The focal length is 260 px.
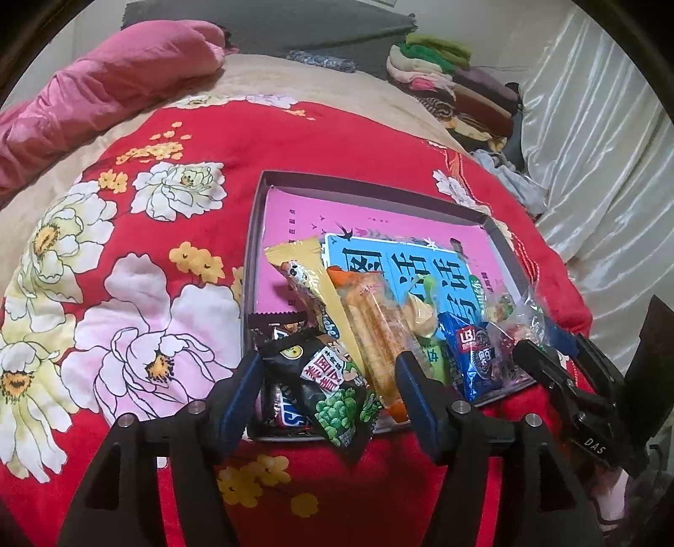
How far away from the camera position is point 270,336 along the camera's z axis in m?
0.149

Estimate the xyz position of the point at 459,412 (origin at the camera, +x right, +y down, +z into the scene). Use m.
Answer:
(0.041, 0.040, 0.070)

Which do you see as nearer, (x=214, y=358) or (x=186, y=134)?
(x=214, y=358)

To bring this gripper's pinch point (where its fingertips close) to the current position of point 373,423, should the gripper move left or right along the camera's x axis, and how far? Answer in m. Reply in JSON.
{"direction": "right", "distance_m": 0.022}

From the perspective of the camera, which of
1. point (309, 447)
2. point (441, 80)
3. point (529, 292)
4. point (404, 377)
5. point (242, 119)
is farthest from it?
point (441, 80)

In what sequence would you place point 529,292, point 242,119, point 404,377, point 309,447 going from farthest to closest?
1. point 242,119
2. point 529,292
3. point 309,447
4. point 404,377

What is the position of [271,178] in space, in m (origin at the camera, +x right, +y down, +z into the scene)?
(-0.059, -0.107, 0.233)

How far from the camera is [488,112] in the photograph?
1.195m

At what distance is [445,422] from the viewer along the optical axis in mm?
69

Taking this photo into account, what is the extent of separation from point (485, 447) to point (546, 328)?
165mm

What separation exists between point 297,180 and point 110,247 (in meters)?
0.186

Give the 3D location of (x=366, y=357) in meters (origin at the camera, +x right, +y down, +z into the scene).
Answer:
(0.020, 0.040, 0.146)

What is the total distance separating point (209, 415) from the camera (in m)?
0.070

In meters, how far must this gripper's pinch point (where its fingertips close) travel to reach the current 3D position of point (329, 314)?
0.030

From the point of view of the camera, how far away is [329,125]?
41.3cm

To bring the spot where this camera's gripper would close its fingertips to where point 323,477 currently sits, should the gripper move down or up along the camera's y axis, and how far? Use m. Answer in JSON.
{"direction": "down", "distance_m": 0.075}

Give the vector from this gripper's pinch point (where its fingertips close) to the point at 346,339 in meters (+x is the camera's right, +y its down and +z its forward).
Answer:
(0.009, -0.005, 0.020)

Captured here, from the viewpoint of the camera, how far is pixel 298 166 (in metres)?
0.301

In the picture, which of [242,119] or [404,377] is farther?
[242,119]

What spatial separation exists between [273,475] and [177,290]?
0.453 ft

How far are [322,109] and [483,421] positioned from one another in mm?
582

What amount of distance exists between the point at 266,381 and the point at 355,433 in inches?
2.20

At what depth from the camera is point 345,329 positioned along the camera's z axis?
0.153 metres

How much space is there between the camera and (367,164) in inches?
13.89

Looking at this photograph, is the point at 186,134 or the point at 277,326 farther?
the point at 186,134

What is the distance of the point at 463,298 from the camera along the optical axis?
0.240 meters

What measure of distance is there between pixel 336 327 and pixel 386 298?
0.121 ft
